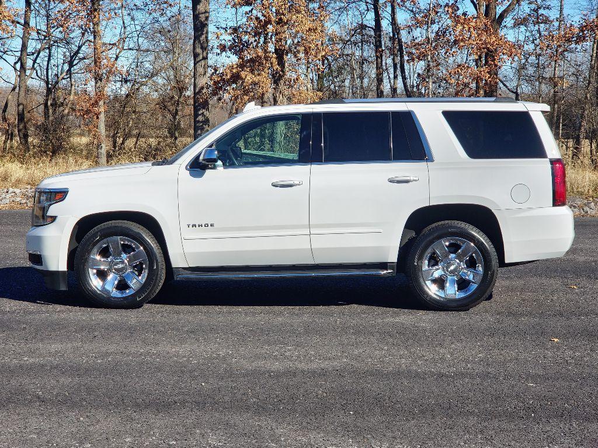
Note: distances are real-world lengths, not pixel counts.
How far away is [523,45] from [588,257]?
16.2 metres

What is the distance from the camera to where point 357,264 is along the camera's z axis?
6793 mm

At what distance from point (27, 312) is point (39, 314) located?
0.49ft

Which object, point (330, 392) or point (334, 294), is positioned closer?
point (330, 392)

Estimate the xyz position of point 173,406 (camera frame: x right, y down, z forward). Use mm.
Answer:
(-771, 1127, 4203)

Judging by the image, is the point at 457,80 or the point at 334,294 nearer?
the point at 334,294

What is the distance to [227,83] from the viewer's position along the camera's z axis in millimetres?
20922

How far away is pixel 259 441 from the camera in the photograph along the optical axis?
12.1 ft

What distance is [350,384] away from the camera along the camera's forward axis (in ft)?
15.2

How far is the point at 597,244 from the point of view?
1106 cm

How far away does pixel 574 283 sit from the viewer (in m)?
8.07

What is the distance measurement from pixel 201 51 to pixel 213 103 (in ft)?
10.4

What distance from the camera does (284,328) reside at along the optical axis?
6.17 meters

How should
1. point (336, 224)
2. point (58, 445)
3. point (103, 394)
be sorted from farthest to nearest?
point (336, 224), point (103, 394), point (58, 445)

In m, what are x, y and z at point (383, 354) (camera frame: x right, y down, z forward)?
(0.66, 1.02, 5.33)

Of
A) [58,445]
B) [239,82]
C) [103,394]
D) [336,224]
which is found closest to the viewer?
[58,445]

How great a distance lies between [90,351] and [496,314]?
3808 mm

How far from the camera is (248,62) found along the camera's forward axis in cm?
2052

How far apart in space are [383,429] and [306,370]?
1.15 metres

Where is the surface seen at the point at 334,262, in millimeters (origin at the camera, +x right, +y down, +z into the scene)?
(351, 385, 6773)

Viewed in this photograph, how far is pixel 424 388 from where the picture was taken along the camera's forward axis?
14.9ft

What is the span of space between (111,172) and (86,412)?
3.23 meters

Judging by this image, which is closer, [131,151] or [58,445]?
[58,445]
